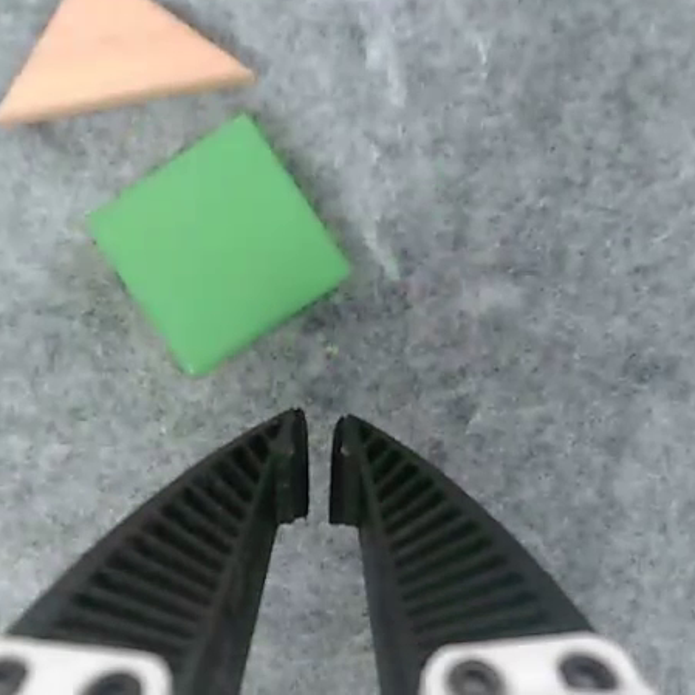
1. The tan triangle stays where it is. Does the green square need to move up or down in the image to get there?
up
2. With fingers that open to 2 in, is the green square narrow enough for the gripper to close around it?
yes
